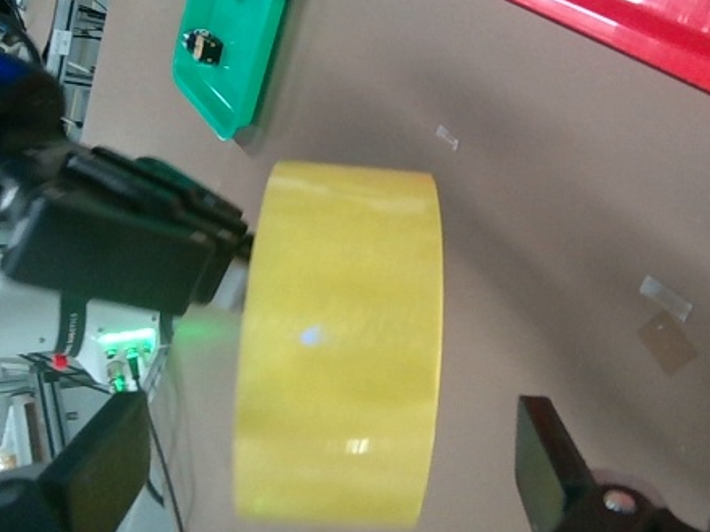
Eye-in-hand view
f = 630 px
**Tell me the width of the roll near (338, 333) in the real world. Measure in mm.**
47 millimeters

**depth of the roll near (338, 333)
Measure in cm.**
14.5 centimeters

